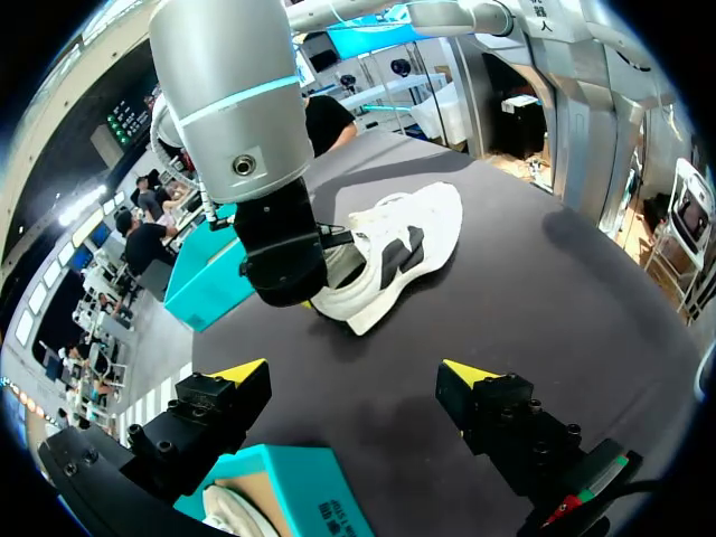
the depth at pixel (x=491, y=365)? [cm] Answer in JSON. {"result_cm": 26.7}
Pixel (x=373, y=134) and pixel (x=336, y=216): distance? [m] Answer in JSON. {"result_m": 0.614}
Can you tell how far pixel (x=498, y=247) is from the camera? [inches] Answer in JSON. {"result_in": 14.7}
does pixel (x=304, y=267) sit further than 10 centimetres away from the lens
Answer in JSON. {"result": true}
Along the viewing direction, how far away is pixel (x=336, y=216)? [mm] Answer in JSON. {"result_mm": 626}
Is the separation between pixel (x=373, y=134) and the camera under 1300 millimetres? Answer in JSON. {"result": true}
